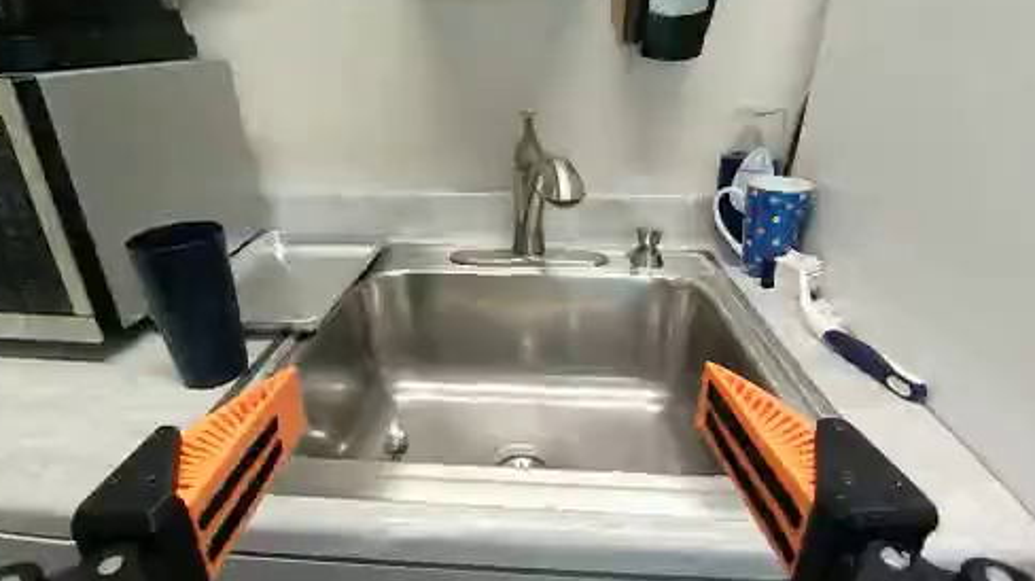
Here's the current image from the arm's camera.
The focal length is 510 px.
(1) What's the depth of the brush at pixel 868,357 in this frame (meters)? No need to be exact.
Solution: Approx. 0.55 m
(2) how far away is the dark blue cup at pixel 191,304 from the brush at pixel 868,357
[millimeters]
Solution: Approx. 721 mm
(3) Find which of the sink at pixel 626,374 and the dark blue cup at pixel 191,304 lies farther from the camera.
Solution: The sink
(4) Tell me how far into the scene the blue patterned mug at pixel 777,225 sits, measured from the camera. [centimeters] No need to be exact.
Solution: Approx. 73 cm
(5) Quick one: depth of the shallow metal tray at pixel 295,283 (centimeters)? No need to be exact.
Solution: Approx. 78 cm
